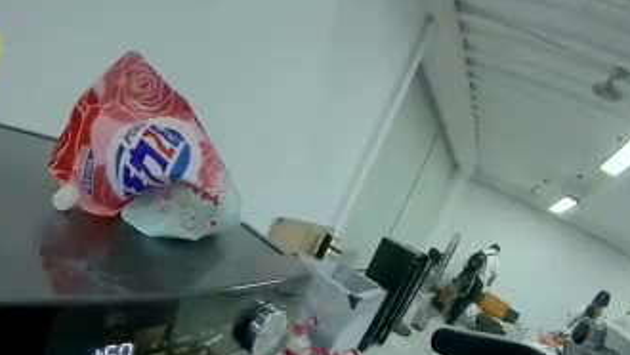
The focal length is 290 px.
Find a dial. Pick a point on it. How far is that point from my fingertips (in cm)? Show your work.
Where the fingertips would meet: at (340, 351), depth: about 11.0 cm
Dial: at (264, 329), depth: about 31.4 cm
Ahead = object depth - fingertip depth = 31.4 - 11.0 = 20.4 cm
Right of the fingertips: about -7.2 cm
Down from the fingertips: about 7.3 cm
Distance = sqrt(ahead^2 + right^2 + down^2) = sqrt(20.4^2 + (-7.2)^2 + 7.3^2) = 22.8 cm
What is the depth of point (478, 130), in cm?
369.0
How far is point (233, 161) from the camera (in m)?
1.128
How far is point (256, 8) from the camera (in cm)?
88.3
